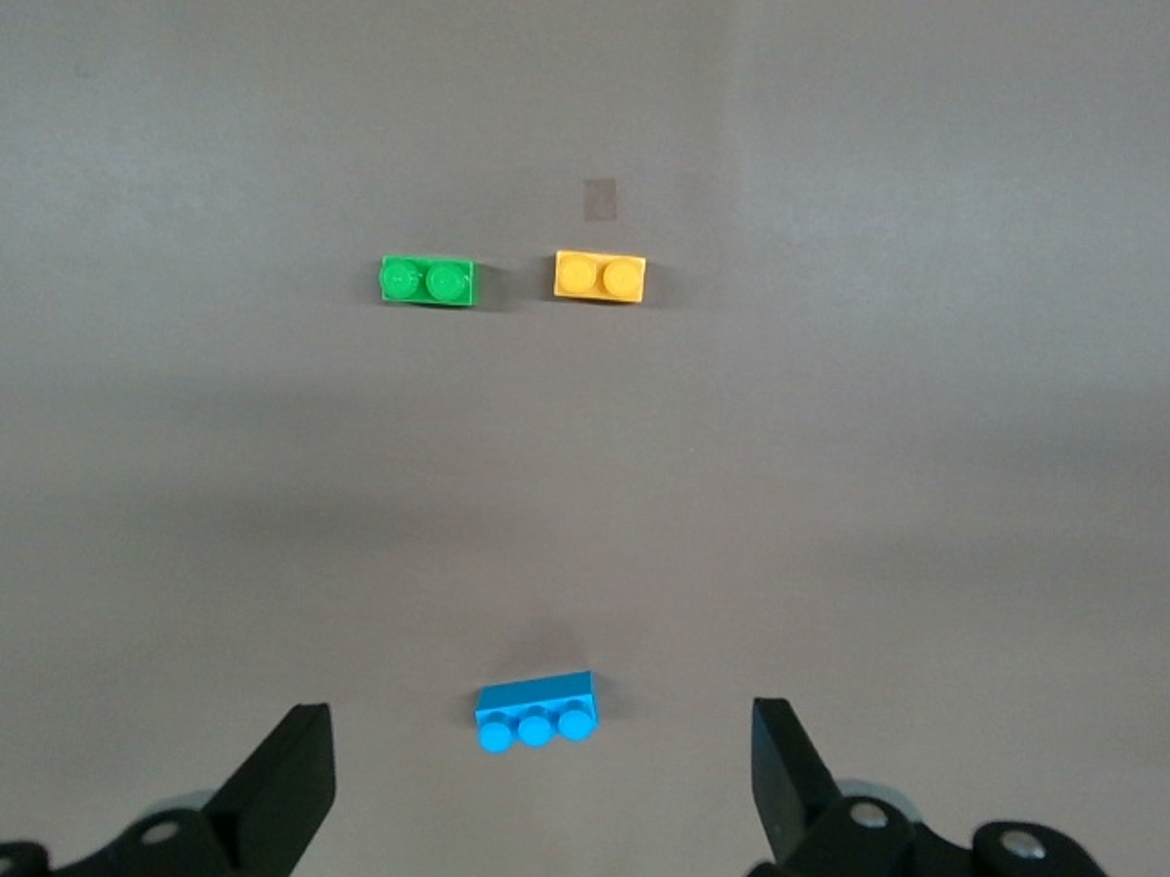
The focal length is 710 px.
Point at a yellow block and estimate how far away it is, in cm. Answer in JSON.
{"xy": [600, 276], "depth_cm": 49.5}
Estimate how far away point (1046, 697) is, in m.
0.608
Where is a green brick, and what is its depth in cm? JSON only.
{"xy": [426, 280], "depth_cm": 48.4}
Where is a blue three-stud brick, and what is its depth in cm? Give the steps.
Location: (534, 711)
Opposite edges: (476, 722), (597, 703)
Apparent size = √((597 - 476)² + (722 - 703)²) = 122 px
Physical size ≈ 9.8 cm
Distance = focal length · physical size / apparent size = 710 · 9.8 / 122 = 57.0 cm
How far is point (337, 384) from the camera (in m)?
0.544
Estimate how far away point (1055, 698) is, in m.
0.609
